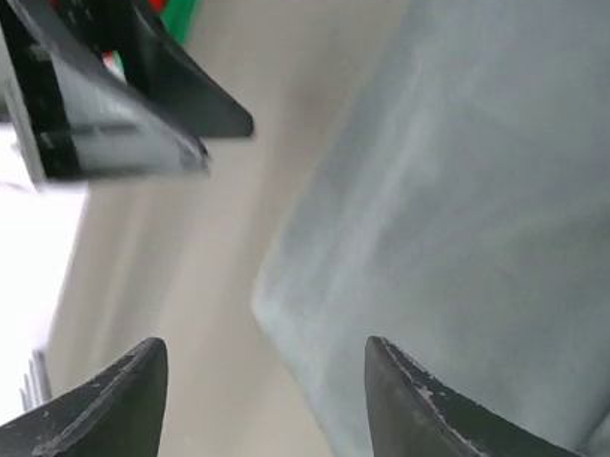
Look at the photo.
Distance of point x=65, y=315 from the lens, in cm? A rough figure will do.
approx. 78 centimeters
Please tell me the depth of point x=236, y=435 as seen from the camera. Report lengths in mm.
approx. 369 millimeters
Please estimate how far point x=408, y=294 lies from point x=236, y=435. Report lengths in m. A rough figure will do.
approx. 0.17 meters
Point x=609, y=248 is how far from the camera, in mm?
approx. 201 millimeters
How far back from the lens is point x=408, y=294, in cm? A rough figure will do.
approx. 27 centimeters
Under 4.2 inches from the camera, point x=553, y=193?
no
